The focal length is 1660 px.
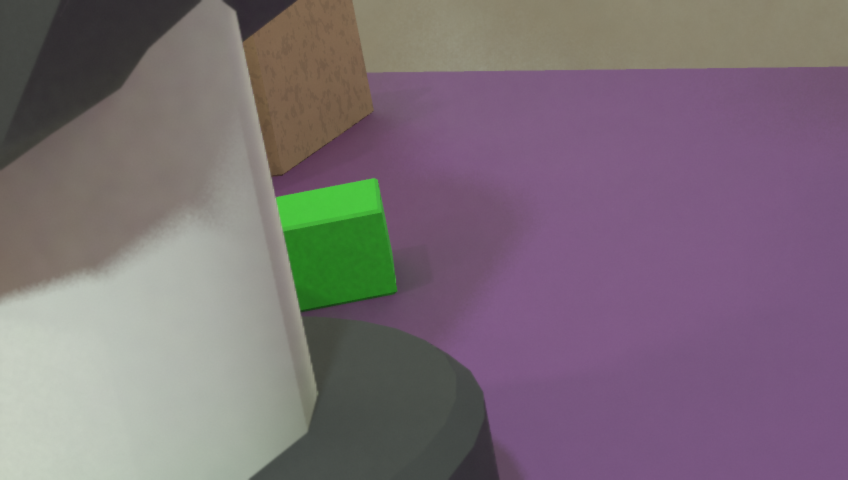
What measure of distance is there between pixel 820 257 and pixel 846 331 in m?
0.06

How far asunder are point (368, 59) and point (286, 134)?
20.28 inches

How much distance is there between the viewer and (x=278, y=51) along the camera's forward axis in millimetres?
635

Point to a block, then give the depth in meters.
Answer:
(338, 244), 0.450 meters

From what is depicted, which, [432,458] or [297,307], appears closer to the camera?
[432,458]

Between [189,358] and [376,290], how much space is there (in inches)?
8.22

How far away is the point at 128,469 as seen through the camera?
24.3cm

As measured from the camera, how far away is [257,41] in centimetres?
61.8

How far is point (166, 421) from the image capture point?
0.804 feet

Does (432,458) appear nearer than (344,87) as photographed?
Yes

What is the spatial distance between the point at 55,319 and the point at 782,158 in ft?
1.08

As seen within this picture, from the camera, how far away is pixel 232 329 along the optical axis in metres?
0.25

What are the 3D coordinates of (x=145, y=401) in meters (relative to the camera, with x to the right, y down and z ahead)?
(-0.041, 0.024, 0.243)

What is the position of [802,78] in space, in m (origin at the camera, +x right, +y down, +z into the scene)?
(0.142, -0.061, 0.626)

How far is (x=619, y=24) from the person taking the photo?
3.201 ft

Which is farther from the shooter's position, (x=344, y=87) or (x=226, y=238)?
(x=344, y=87)

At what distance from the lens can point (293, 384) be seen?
266 millimetres

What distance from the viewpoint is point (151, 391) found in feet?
0.80
